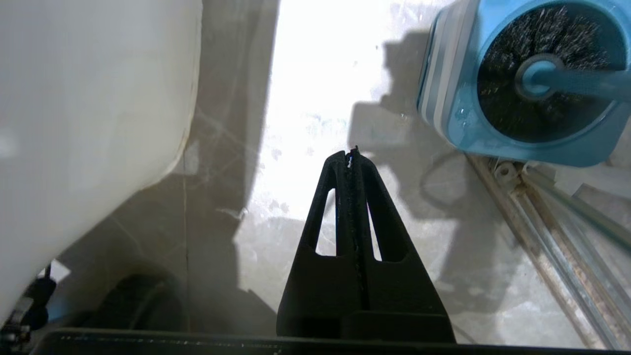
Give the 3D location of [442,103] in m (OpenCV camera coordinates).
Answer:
(0.088, -0.051, 0.217)

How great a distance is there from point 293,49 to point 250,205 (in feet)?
0.666

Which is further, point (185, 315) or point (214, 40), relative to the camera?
point (185, 315)

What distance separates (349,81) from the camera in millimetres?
354

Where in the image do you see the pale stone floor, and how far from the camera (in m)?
(315, 98), 0.365 m

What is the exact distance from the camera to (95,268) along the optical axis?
1.604 ft

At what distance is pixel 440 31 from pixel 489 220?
255mm

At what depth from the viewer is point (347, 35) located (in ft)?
1.102

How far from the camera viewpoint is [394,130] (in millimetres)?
371

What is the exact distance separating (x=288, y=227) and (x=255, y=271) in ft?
0.294

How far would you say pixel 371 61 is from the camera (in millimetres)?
343

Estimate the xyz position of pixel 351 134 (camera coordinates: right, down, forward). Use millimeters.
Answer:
(42, -51, 377)

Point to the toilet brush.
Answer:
(546,74)

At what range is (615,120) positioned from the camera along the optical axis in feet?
0.573

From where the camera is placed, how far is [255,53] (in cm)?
35.7

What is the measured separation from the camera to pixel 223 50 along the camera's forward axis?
0.360m

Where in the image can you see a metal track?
(546, 246)

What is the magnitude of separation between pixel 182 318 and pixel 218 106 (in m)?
0.337

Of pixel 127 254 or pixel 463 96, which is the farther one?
pixel 127 254

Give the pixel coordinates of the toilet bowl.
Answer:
(93, 89)

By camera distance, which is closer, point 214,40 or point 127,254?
point 214,40
